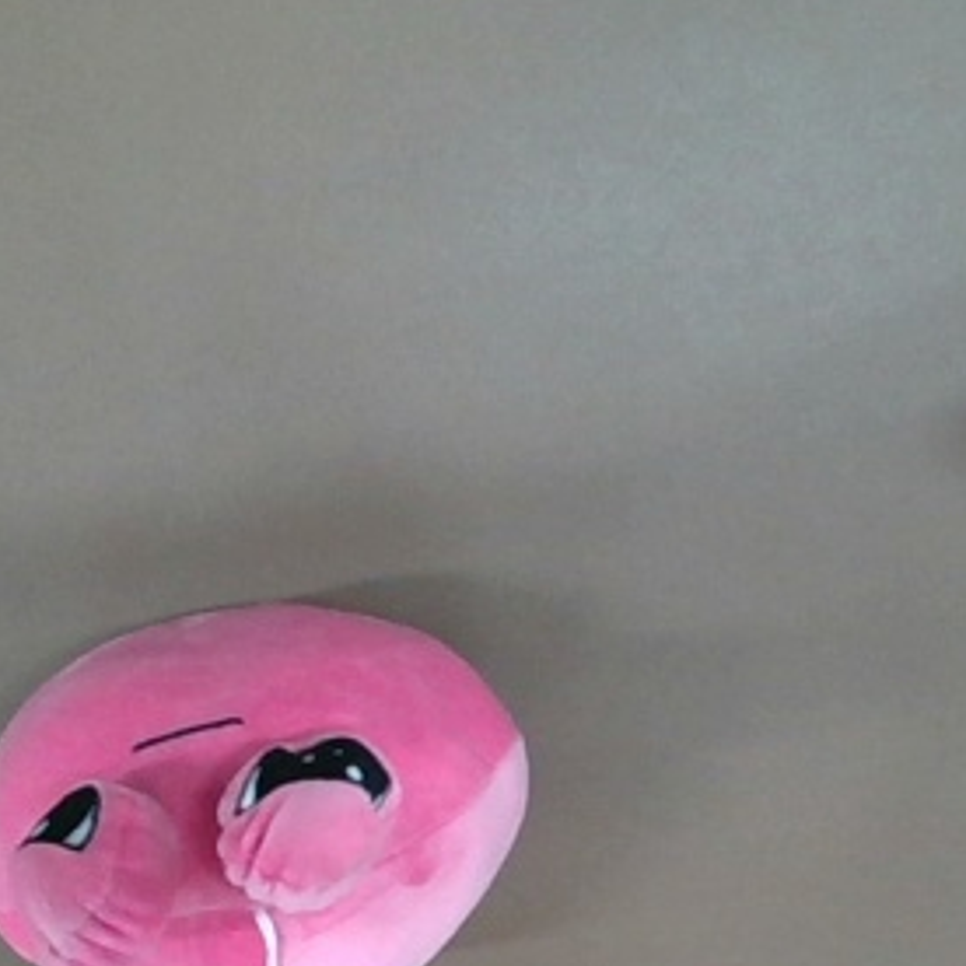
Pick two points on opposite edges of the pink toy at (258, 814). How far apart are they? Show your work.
True span ≈ 16.2 cm
Edge pixels: (20, 715), (475, 905)
Span in pixels = √((475 − 20)² + (905 − 715)²) = 493 px
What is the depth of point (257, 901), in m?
0.36
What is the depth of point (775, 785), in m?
0.55
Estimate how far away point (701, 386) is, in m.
0.51
